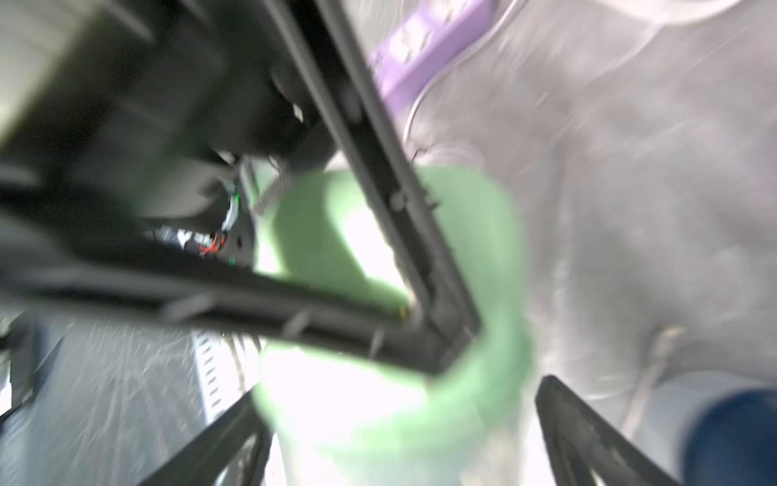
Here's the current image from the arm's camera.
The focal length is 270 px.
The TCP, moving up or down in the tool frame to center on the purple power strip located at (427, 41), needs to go thirteen centimetres up.
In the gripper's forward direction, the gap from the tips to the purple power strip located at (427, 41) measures twenty-five centimetres.
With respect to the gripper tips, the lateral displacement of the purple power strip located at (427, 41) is two centimetres right.
